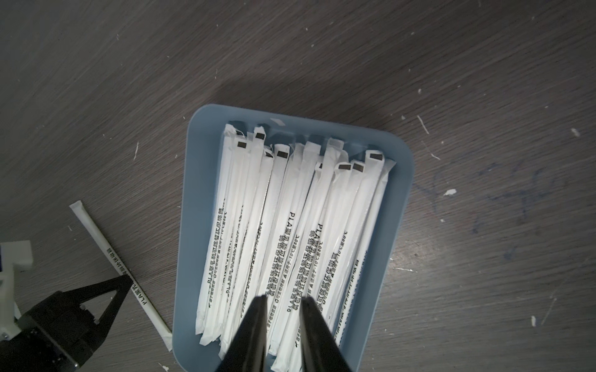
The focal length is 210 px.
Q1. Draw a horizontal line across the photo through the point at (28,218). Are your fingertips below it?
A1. yes

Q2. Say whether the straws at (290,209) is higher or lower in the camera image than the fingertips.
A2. higher

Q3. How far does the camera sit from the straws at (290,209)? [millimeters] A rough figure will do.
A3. 202 mm

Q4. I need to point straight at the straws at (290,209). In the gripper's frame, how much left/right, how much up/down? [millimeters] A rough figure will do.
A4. left: 1 mm, down: 20 mm

